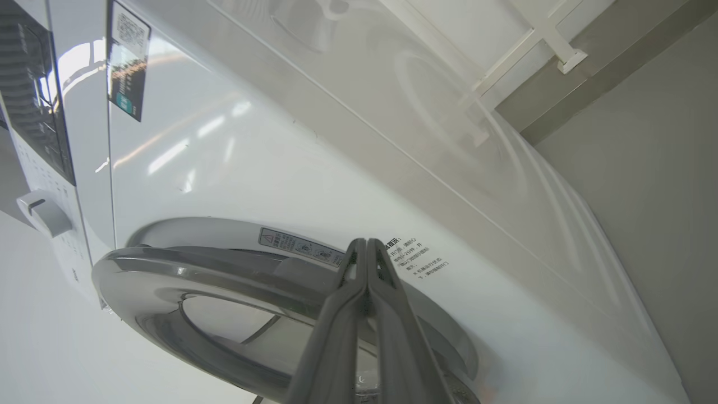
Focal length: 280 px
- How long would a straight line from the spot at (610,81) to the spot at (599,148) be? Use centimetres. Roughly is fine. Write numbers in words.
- Twenty-one centimetres.
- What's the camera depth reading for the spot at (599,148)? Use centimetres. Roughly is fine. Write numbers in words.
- Sixty-four centimetres.
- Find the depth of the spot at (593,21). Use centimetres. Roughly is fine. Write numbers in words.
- Seventy-nine centimetres.
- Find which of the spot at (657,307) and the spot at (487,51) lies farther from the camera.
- The spot at (487,51).
